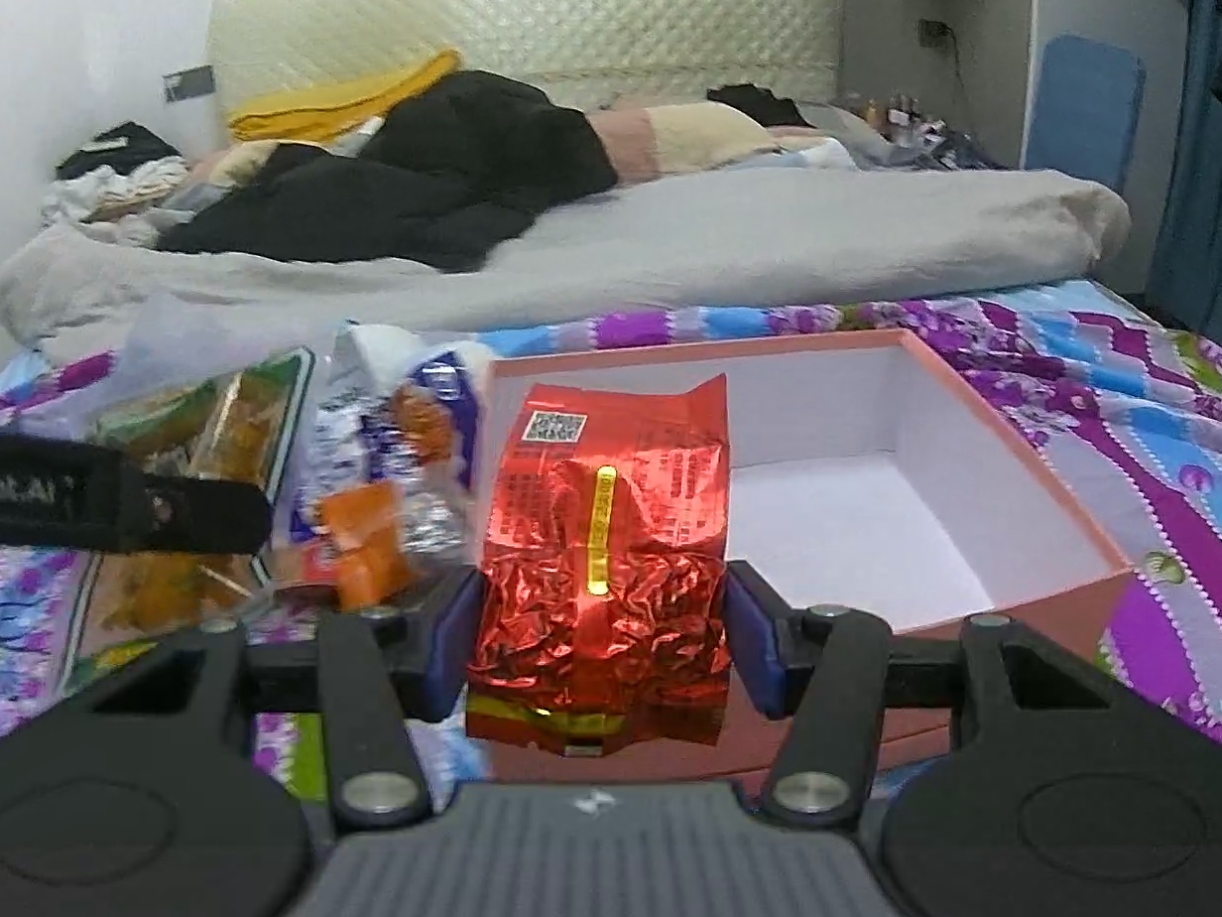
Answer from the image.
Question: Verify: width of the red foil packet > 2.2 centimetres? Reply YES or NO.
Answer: YES

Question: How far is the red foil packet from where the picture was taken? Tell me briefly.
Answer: 13.7 centimetres or so.

